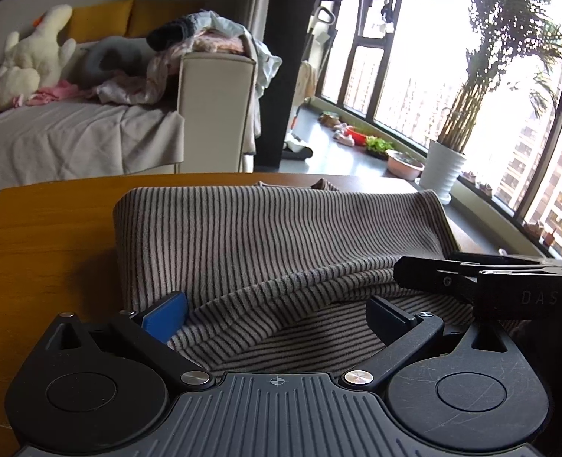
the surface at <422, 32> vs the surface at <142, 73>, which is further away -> The surface at <422, 32> is farther.
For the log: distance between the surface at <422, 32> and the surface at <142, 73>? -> 8.1 feet
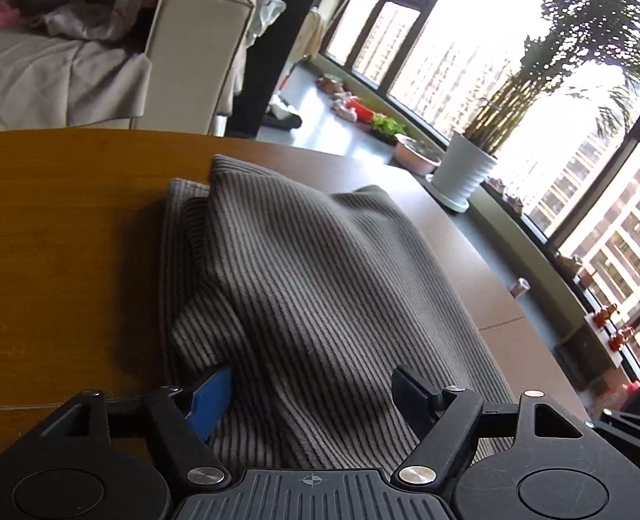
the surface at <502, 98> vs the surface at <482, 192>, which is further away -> The surface at <482, 192> is farther.
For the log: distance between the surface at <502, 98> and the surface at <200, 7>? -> 5.6 feet
